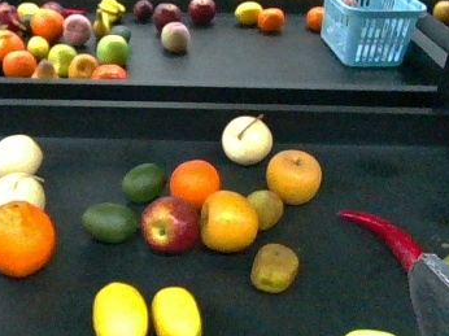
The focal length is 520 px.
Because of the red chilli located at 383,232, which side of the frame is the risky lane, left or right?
Right.
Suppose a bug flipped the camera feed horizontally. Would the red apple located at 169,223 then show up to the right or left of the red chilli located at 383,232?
Right.
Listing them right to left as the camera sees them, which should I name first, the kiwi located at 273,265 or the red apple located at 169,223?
The kiwi.
